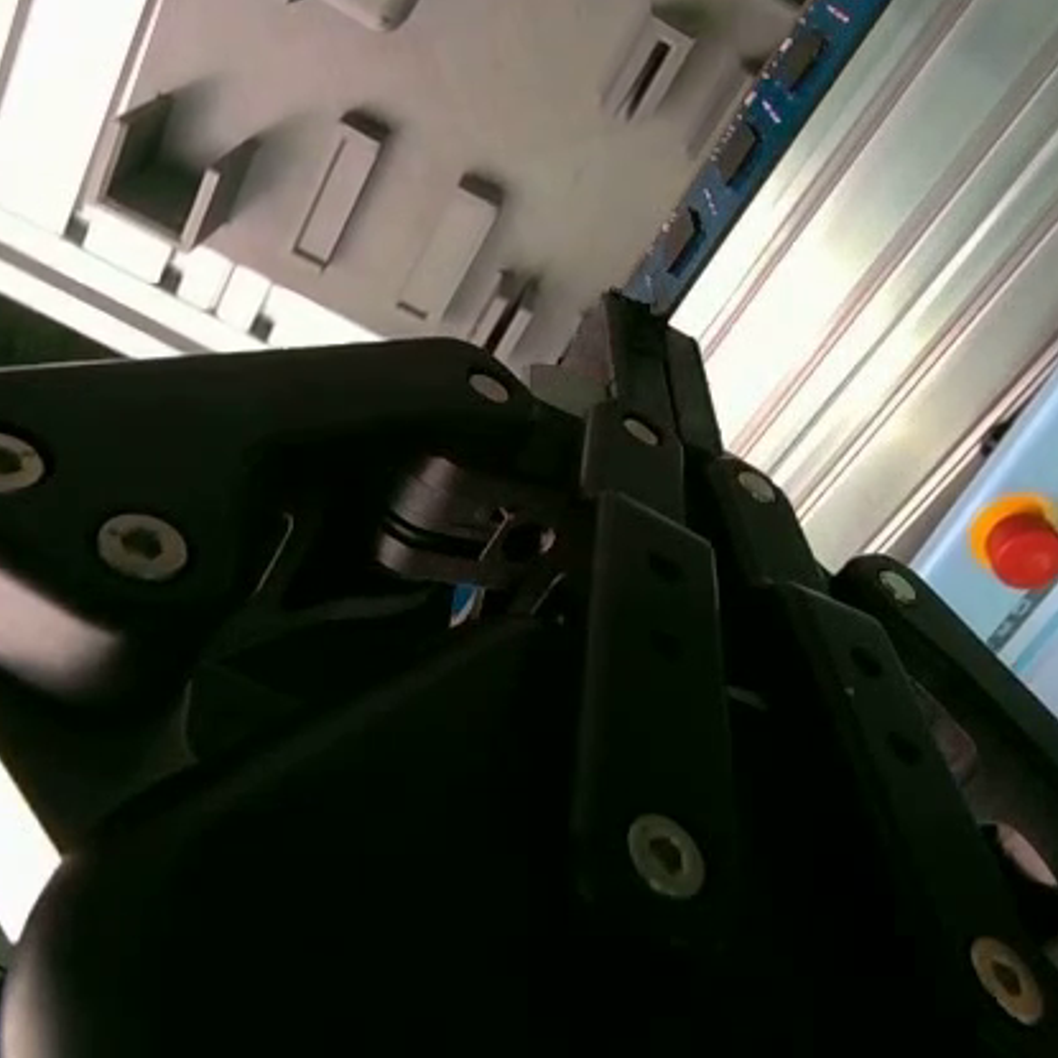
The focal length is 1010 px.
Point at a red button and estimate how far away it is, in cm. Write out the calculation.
Location: (1023, 546)
Opposite edges: (1027, 513), (1027, 587)
Size in pixels = 587 - 513 = 74 px
True size ≈ 2.9 cm
Distance = focal length × true size / size in pixels = 1010 × 2.9 / 74 = 39.6 cm
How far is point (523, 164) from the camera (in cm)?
36.9
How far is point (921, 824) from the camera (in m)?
0.078
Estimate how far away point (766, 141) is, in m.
0.170
